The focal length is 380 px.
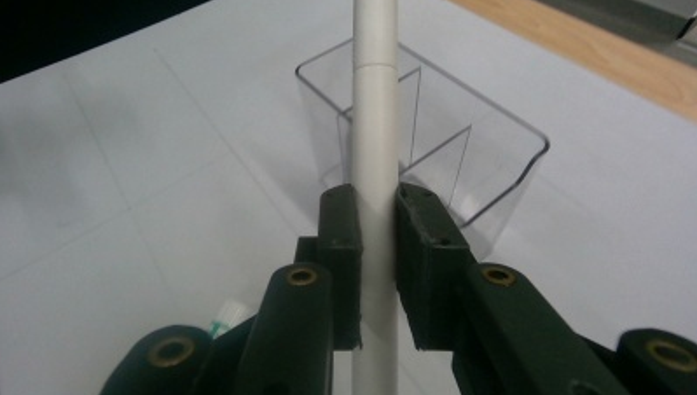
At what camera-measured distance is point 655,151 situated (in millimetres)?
291

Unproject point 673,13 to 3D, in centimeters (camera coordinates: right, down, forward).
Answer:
(116.1, -65.9, 137.2)

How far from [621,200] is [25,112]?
1.727 feet

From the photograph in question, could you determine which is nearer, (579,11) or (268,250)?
(268,250)

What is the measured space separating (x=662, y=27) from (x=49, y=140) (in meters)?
1.87

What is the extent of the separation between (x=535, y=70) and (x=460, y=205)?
0.18 m

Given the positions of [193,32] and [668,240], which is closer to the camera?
[668,240]

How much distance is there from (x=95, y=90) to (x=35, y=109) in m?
0.06

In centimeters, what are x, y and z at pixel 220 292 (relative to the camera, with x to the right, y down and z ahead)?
(-8.4, 6.3, 24.7)

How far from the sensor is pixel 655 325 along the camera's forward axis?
21.9cm

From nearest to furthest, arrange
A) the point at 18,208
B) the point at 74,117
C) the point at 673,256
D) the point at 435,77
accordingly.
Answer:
the point at 435,77
the point at 673,256
the point at 18,208
the point at 74,117

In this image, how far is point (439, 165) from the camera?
8.45 inches

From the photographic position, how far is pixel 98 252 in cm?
27.1

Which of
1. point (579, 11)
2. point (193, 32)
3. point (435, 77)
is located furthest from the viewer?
point (579, 11)

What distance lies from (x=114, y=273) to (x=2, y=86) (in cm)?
29.5

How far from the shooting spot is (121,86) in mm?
380

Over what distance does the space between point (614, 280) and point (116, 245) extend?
336 mm

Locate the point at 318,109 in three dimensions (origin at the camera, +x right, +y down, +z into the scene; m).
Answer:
(-0.017, -0.049, 0.212)

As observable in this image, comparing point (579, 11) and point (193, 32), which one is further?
point (579, 11)

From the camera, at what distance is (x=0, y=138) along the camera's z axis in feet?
1.13

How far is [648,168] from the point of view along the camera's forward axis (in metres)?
0.28

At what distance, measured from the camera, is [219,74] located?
0.38 meters

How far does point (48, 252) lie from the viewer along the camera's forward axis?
0.27m
